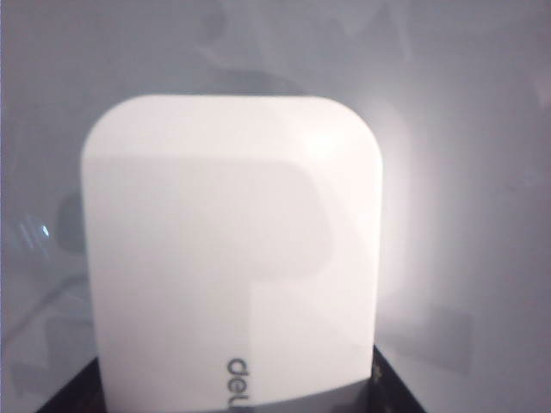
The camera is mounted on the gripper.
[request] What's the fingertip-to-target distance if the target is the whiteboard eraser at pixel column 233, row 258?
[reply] ~2.7 cm
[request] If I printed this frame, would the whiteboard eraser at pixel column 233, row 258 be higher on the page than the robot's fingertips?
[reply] yes
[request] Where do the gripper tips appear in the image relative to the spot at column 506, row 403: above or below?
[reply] above
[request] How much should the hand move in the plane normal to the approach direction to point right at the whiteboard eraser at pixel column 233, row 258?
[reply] left 0.2 cm and up 2.6 cm
